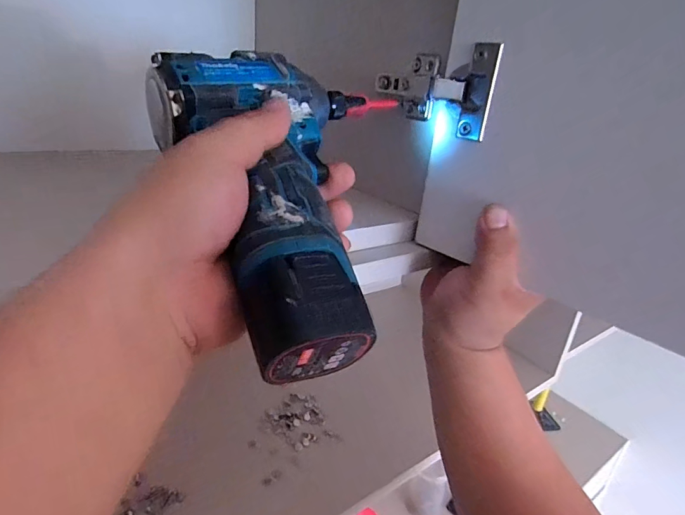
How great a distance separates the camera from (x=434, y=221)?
343 millimetres

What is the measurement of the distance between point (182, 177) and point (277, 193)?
45 mm

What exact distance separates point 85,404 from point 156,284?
0.157 feet

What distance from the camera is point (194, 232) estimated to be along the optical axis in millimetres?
169

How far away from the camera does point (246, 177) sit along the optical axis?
19.9 cm

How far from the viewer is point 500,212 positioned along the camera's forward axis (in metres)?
0.285

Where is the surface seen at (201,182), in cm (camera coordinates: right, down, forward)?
(-5.6, -3.0, 16.8)

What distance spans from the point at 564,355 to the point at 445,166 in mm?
477

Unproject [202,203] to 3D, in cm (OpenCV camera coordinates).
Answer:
(-5.6, -2.2, 16.8)

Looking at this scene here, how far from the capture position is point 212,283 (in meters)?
0.181

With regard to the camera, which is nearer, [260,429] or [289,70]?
[289,70]

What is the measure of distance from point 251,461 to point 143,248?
1.245 feet

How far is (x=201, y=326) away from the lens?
18.0 cm

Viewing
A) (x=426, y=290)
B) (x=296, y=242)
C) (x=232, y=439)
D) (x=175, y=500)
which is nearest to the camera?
(x=296, y=242)

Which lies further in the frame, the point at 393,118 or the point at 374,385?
the point at 374,385

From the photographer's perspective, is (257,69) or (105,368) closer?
(105,368)

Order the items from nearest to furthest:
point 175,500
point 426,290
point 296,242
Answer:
point 296,242
point 426,290
point 175,500

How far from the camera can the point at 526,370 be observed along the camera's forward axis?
2.312ft

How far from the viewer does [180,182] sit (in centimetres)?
16.7

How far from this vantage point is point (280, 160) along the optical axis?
227 millimetres

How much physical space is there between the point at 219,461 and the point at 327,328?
36.8 centimetres

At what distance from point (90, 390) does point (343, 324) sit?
0.096 m

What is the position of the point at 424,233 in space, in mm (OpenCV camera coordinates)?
(68, -20, 350)
